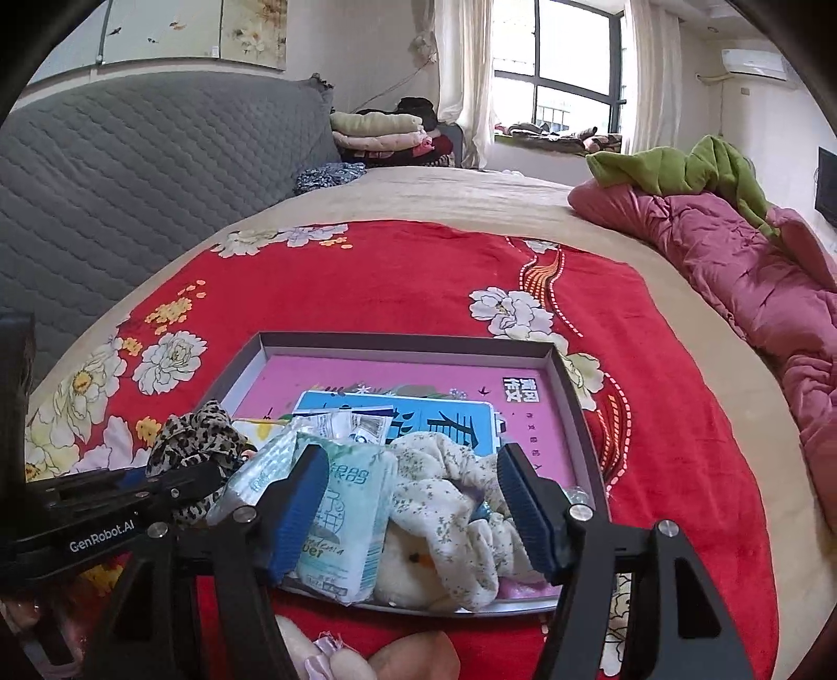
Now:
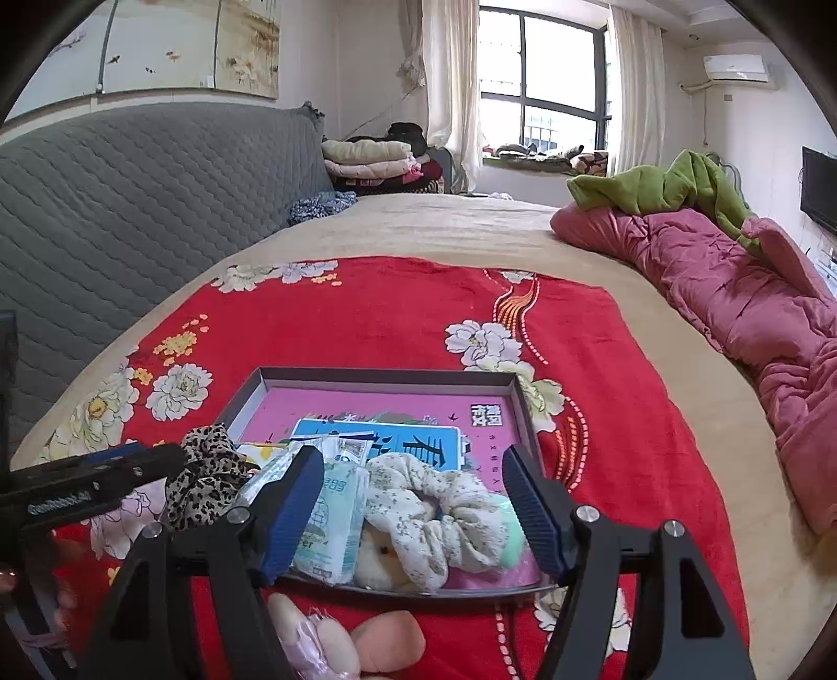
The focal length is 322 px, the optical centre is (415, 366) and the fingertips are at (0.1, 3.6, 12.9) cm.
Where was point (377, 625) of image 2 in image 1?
[403, 648]
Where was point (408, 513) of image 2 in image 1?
[450, 513]
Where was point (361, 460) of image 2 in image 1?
[380, 441]
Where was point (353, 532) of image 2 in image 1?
[376, 537]
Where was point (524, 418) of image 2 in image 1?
[567, 393]
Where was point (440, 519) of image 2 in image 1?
[487, 518]
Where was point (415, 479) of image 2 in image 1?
[452, 466]
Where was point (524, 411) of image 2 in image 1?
[566, 386]
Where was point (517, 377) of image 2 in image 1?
[554, 348]
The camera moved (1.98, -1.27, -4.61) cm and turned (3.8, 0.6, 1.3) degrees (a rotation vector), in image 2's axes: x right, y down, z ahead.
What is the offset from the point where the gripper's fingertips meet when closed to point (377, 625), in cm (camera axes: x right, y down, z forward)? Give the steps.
Same point in image 1: (403, 648)
Lens distortion: too large to triangulate
Depth by eye: about 14.1 cm
Right of the camera: about -2.2 cm
Down from the camera: about 15.1 cm
From the fingertips = (right, down, depth) - fingertips = (-2.2, 15.1, 14.1) - (0.1, 3.6, 12.9) = (-2.3, 11.5, 1.2) cm
If I closed now, would that point be between the fingertips? no
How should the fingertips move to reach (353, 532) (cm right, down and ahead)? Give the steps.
Same point in image 1: (376, 537)
Lens distortion: too large to triangulate
Depth by eye: about 17.3 cm
Right of the camera: about -3.7 cm
Down from the camera: about 10.0 cm
From the fingertips = (right, down, depth) - fingertips = (-3.7, 10.0, 17.3) - (0.1, 3.6, 12.9) = (-3.8, 6.4, 4.4) cm
If I closed now, would that point be between the fingertips? no
